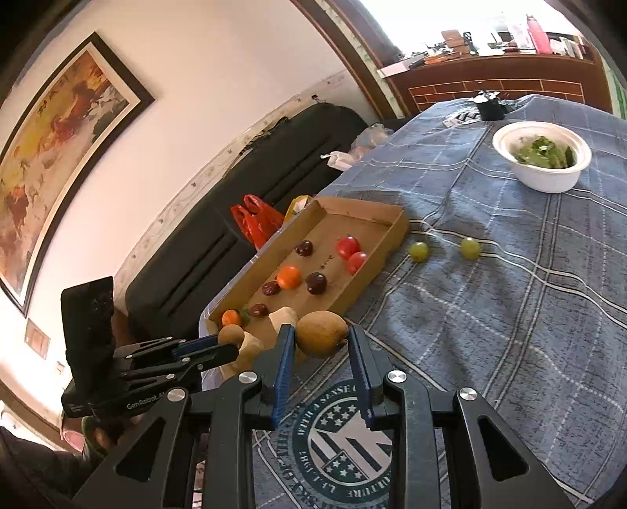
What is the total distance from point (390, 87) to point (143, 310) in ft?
6.529

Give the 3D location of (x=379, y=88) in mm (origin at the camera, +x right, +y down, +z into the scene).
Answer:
(414, -1267, 1296)

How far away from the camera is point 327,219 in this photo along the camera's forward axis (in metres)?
0.436

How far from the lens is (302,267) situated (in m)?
0.381

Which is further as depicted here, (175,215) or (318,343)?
(175,215)

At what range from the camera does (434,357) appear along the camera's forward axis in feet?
0.601

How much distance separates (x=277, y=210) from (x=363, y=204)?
0.949m

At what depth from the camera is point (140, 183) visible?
1.087m

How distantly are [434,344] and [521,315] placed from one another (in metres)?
0.085

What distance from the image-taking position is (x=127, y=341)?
1.051 m

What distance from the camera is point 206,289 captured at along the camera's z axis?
1.203 meters

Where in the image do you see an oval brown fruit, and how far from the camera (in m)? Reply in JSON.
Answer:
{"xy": [321, 336], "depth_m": 0.114}

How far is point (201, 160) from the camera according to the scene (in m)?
1.226

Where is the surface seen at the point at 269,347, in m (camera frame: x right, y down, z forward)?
(-0.066, 0.103, 0.305)

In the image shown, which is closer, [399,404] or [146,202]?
[399,404]

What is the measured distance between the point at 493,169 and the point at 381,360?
351mm

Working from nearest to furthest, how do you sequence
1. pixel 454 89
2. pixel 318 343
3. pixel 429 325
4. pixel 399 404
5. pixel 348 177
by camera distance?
pixel 399 404
pixel 318 343
pixel 429 325
pixel 348 177
pixel 454 89

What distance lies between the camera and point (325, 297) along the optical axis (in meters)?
0.307
